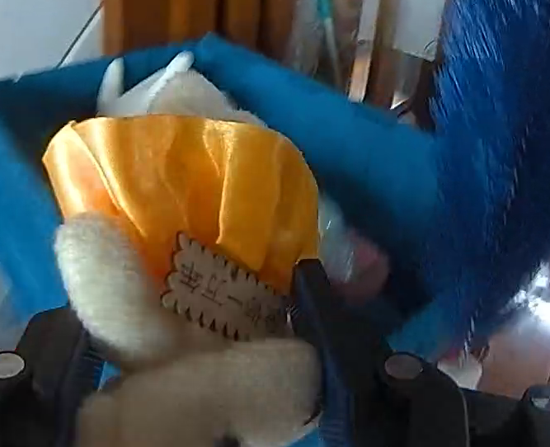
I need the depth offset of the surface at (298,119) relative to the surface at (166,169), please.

approx. 564 mm

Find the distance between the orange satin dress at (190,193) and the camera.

approx. 97 mm

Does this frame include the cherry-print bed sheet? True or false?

false

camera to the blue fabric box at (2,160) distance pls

approx. 413 mm

